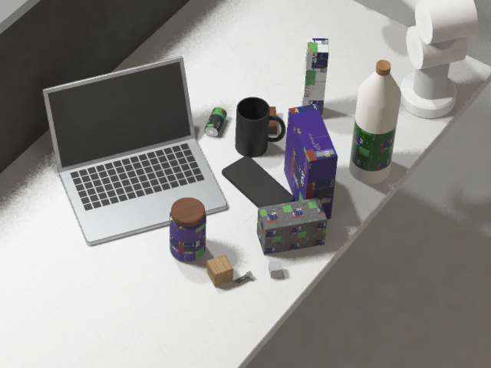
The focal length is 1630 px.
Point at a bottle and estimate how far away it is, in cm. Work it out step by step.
Position in the image: (375, 126)
Edges: (355, 118), (396, 124)
Apparent span = √((396 - 355)² + (124 - 118)²) = 41 px
Actual span ≈ 8.5 cm
Depth = focal length × actual span / apparent span = 1630 × 8.5 / 41 = 337.9 cm
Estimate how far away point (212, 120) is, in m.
3.528
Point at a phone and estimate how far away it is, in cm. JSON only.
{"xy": [256, 183], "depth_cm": 344.4}
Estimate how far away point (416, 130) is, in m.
3.573
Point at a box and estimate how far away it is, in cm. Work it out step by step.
Position in the image: (310, 157)
Edges: (307, 198), (315, 104)
Apparent span = √((315 - 307)² + (198 - 104)²) = 94 px
Actual span ≈ 19.5 cm
Depth = focal length × actual span / apparent span = 1630 × 19.5 / 94 = 338.1 cm
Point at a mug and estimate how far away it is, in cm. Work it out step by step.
Position in the image: (255, 127)
Edges: (236, 109), (267, 144)
Apparent span = √((267 - 236)² + (144 - 109)²) = 47 px
Actual span ≈ 10.3 cm
Depth = focal length × actual span / apparent span = 1630 × 10.3 / 47 = 357.2 cm
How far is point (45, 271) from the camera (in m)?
3.279
